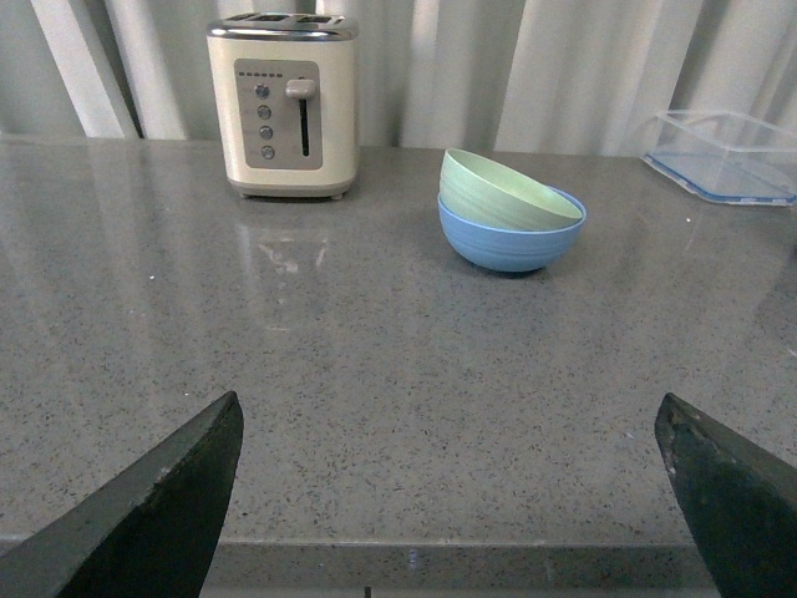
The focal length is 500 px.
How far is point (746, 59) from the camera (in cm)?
72.3
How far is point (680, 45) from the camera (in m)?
0.71
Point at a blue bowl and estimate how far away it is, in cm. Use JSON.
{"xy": [499, 249], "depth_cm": 41.4}
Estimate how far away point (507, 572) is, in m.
0.23
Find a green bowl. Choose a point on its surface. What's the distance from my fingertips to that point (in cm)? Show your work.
Where the fingertips would meet: at (441, 411), depth ≈ 10.2 cm
Green bowl: at (482, 189), depth ≈ 39.9 cm
Forward = object depth − fingertip depth = 39.9 − 10.2 = 29.7 cm
Right of the fingertips ≈ 5.9 cm
Down from the fingertips ≈ -11.5 cm
Distance = √(forward² + right² + down²) = √(29.7² + 5.9² + (-11.5)²) = 32.4 cm
